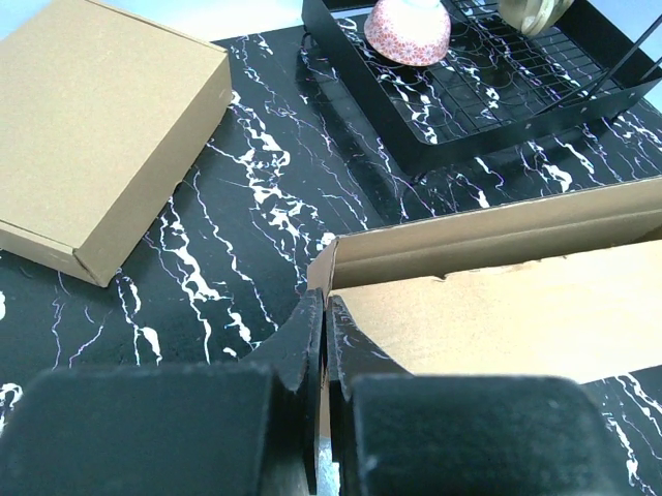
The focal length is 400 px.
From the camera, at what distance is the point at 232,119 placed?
0.454 meters

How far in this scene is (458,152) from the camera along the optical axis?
430 millimetres

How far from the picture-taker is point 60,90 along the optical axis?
13.94 inches

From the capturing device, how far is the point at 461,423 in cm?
3.5

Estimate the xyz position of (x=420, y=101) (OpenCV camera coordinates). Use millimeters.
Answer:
(114, -195, 521)

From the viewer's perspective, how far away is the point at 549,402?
35 mm

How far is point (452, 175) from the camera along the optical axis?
1.543 ft

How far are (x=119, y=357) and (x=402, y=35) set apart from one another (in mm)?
466

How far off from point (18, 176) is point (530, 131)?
51.1 centimetres

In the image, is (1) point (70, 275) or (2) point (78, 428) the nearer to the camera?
(2) point (78, 428)

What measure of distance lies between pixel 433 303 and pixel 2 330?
33.5 centimetres

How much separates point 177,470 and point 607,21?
751 mm

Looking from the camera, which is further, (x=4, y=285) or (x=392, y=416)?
(x=4, y=285)

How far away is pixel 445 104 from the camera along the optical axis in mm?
527

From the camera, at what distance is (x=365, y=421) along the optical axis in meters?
0.035

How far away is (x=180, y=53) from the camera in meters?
0.402

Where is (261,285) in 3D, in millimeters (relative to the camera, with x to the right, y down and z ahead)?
(-65, 31, 367)

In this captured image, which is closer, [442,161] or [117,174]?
[117,174]

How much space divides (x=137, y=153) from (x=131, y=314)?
0.136 m

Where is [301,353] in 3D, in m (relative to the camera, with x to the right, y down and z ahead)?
(-0.007, 0.022, 0.088)

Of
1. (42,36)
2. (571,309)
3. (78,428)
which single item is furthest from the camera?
(42,36)

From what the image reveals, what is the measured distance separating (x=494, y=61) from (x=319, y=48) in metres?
0.264

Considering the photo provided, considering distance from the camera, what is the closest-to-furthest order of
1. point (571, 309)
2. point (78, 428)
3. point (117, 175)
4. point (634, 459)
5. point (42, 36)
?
1. point (78, 428)
2. point (571, 309)
3. point (117, 175)
4. point (634, 459)
5. point (42, 36)
